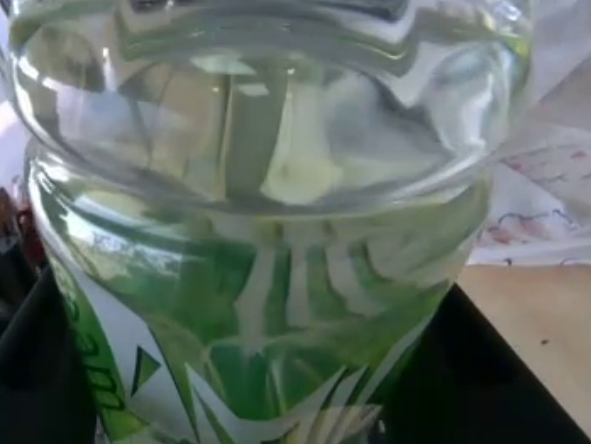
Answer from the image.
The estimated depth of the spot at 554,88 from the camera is 564 millimetres.
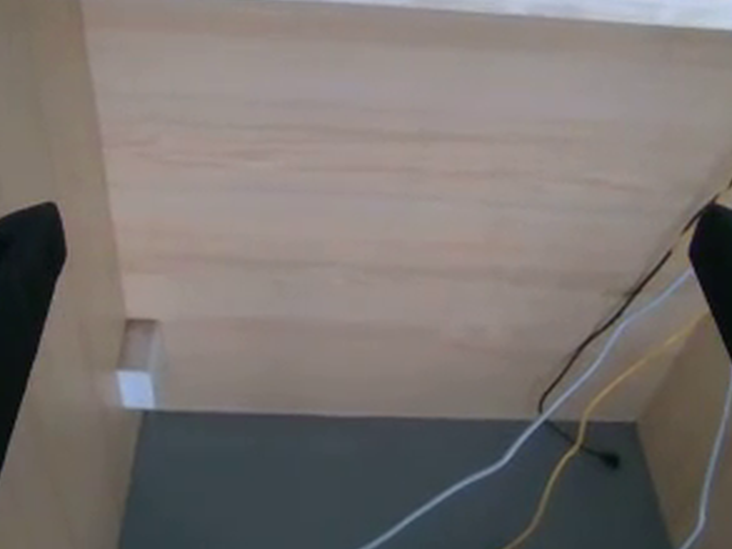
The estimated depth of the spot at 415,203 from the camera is 899 millimetres.
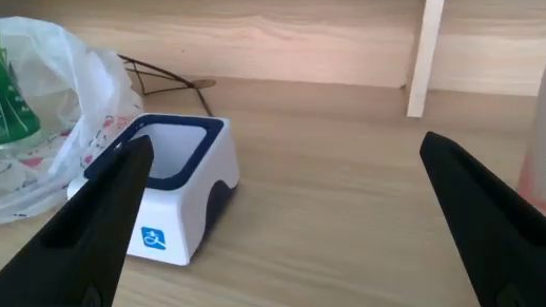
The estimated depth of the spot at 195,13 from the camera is 569 millimetres.
